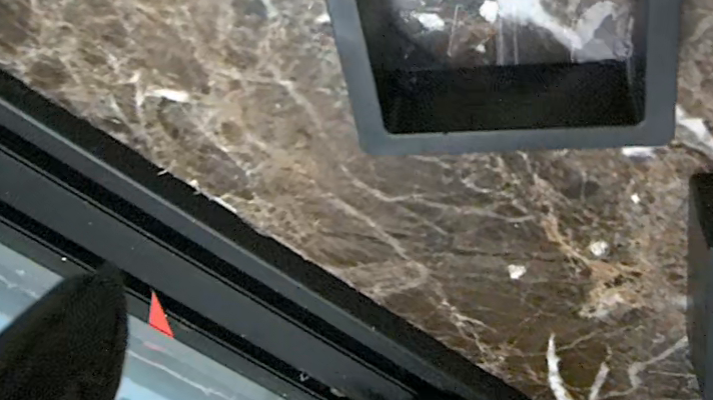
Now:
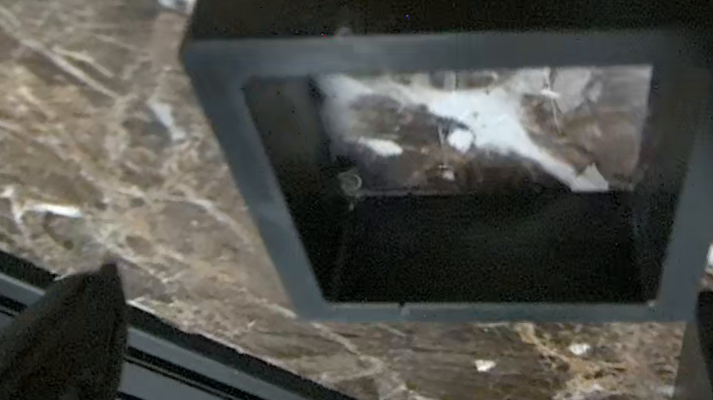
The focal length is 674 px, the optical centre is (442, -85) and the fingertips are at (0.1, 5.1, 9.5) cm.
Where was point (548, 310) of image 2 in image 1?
[559, 135]
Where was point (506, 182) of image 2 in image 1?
[526, 53]
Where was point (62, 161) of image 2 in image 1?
[181, 43]
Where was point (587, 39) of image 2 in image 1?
out of view
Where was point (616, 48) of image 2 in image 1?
out of view
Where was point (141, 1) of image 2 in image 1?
out of view
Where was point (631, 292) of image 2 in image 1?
[626, 118]
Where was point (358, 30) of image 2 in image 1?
out of view
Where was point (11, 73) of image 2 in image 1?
out of view
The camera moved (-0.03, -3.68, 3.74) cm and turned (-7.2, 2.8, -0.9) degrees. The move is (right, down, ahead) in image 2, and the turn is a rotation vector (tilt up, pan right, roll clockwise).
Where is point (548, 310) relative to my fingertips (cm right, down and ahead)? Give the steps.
Same point in image 1: (559, 135)
Lens distortion: small
With the camera's turn undone = (559, 135) rotated by (7.2, -2.8, 0.9) degrees = (519, 45)
Shift in y = 45 - 310 = -265 px
Pixels from centre = 45 - (-85) = 130 px
Depth = (focal length × move down - pixels from centre × move ahead) / shift = (674 × (-3.68) - 130 × 3.74) / (-265) = (-2480.32 - 486.2) / (-265) = -2966.52 / (-265) = 11.2 cm
Right of the camera ≈ 1.8 cm
Down from the camera ≈ 6.1 cm
Offset = (right, down, depth) - fingertips = (1.8, 6.1, 11.2) - (0.1, 5.1, 9.5) = (1.7, 1.0, 1.7) cm
Between the fingers? maybe
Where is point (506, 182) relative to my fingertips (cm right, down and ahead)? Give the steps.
Same point in image 1: (526, 53)
Lens distortion: small
With the camera's turn undone = (526, 53) rotated by (7.2, -2.8, 0.9) degrees = (490, -33)
Shift in y = -33 - 182 = -215 px
Pixels from centre = -33 - (-85) = 52 px
Depth = (focal length × move down - pixels from centre × move ahead) / shift = (674 × (-3.68) - 52 × 3.74) / (-215) = (-2480.32 - 194.48) / (-215) = -2674.8 / (-215) = 12.4 cm
Right of the camera ≈ 1.2 cm
Down from the camera ≈ 4.6 cm
Offset = (right, down, depth) - fingertips = (1.2, 4.6, 12.4) - (0.1, 5.1, 9.5) = (1.1, -0.5, 2.9) cm
Between the fingers? no
